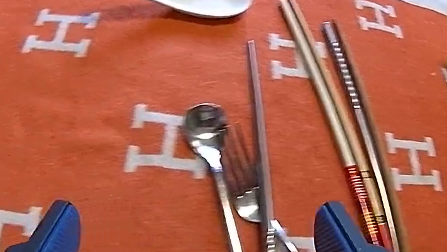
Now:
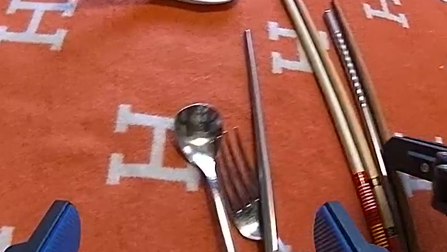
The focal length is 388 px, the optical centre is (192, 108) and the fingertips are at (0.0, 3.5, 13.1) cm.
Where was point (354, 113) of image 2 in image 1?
[347, 114]
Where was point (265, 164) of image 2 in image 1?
[264, 157]
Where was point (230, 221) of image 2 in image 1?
[232, 205]
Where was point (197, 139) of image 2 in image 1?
[203, 134]
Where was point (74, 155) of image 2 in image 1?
[96, 146]
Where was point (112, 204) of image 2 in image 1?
[128, 188]
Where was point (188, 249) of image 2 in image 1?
[195, 229]
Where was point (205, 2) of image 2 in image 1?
[213, 17]
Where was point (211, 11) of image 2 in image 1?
[218, 24]
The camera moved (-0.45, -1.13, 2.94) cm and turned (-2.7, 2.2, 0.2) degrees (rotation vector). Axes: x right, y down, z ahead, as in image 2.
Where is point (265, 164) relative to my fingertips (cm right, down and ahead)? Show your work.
In image 1: (264, 157)
Lens distortion: small
With the camera's turn undone = (264, 157) rotated by (2.7, -2.2, -0.2) degrees = (249, 138)
Parallax in y = 138 - 164 = -26 px
Pixels from centre = 138 - 108 = 30 px
Depth = (focal length · move down - pixels from centre · move ahead) / parallax = (388 · (-1.13) - 30 · 2.94) / (-26) = (-438.44 - 88.2) / (-26) = -526.64 / (-26) = 20.3 cm
Right of the camera = (x - centre x) · depth / focal length = (265 - 192) · 20.3 / 388 = 3.8 cm
Down from the camera = (y - centre y) · depth / focal length = (164 - 108) · 20.3 / 388 = 2.9 cm
Offset = (right, down, depth) - fingertips = (3.8, 2.9, 20.3) - (0.0, 3.5, 13.1) = (3.8, -0.6, 7.2) cm
Would closing now pinch that exact spot? no
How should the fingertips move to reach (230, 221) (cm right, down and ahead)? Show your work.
In image 1: (232, 205)
Lens distortion: small
With the camera's turn undone = (232, 205) rotated by (2.7, -2.2, -0.2) degrees = (217, 185)
Parallax in y = 185 - 221 = -36 px
Pixels from centre = 185 - 108 = 77 px
Depth = (focal length · move down - pixels from centre · move ahead) / parallax = (388 · (-1.13) - 77 · 2.94) / (-36) = (-438.44 - 226.38) / (-36) = -664.82 / (-36) = 18.5 cm
Right of the camera ≈ 1.9 cm
Down from the camera ≈ 5.5 cm
Offset = (right, down, depth) - fingertips = (1.9, 5.5, 18.5) - (0.0, 3.5, 13.1) = (1.9, 2.0, 5.4) cm
Would closing now pinch that exact spot? no
